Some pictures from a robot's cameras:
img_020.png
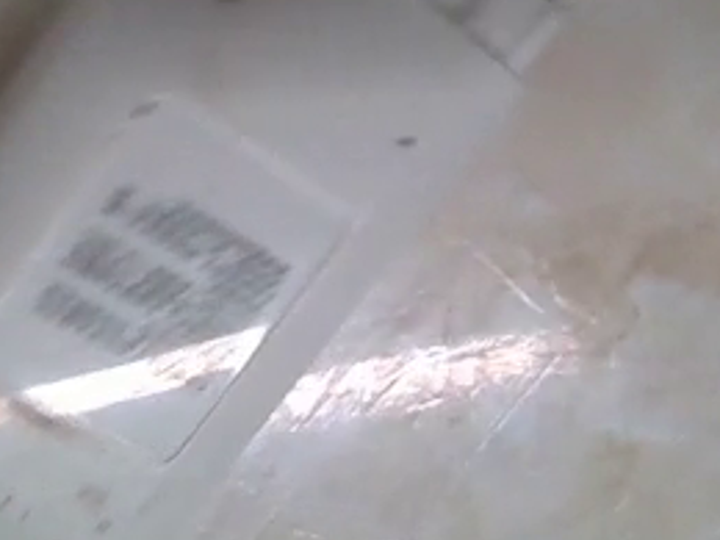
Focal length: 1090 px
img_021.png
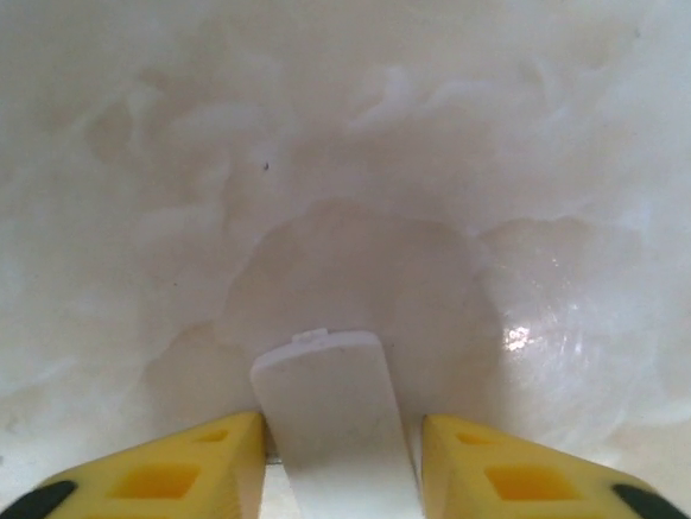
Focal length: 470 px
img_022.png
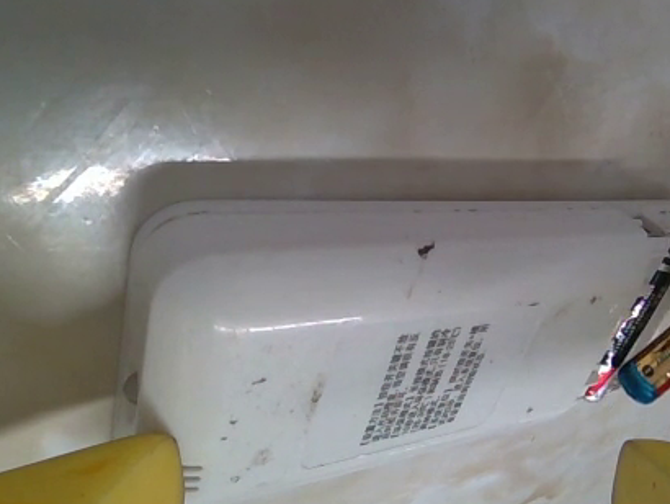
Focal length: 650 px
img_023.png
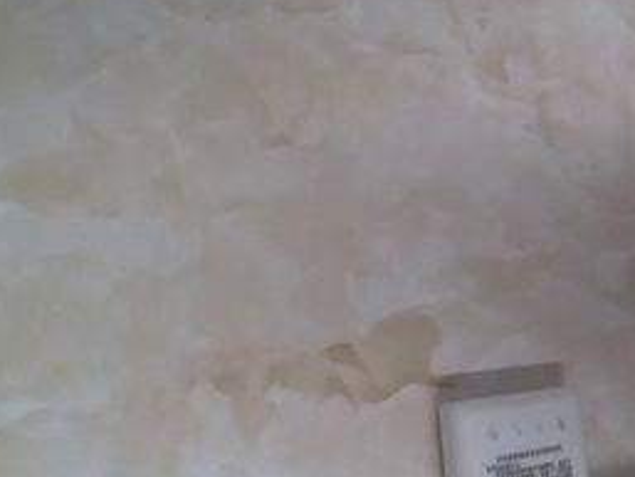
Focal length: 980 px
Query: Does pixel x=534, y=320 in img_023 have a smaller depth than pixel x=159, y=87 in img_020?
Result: No.
